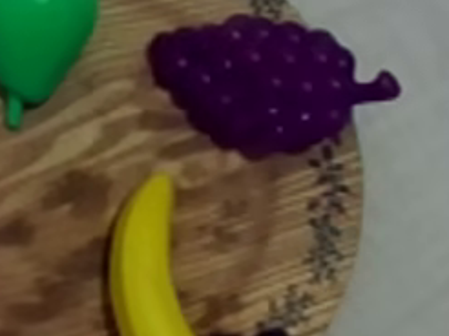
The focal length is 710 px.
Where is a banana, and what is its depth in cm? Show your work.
Pixel: (146, 287)
Opposite edges: (110, 300), (175, 288)
Size in the image = √((175 − 110)² + (300 − 288)²) = 66 px
Real size ≈ 3.4 cm
Distance from the camera = focal length × real size ÷ size in the image = 710 × 3.4 ÷ 66 = 36.6 cm
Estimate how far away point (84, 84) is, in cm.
41.1
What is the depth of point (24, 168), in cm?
39.1
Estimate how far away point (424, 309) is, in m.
0.42
